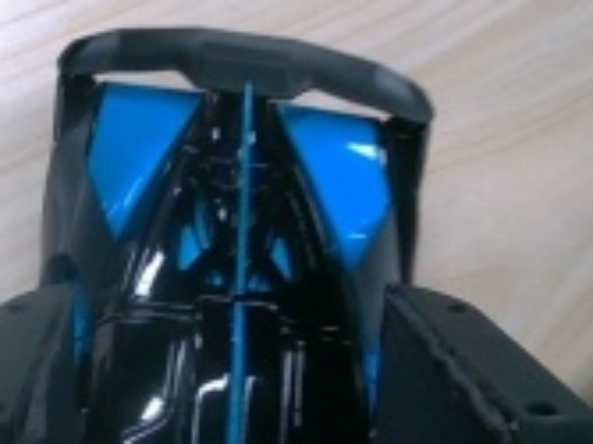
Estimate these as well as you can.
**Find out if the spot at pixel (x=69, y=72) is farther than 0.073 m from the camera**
Yes

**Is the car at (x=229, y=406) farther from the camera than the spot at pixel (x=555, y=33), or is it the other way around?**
The spot at pixel (x=555, y=33)

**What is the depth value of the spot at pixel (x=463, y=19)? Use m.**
0.224 m

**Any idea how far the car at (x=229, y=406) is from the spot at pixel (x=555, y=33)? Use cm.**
17.5 cm

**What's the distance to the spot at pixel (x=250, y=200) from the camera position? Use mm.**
111 mm

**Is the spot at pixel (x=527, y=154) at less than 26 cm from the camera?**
Yes

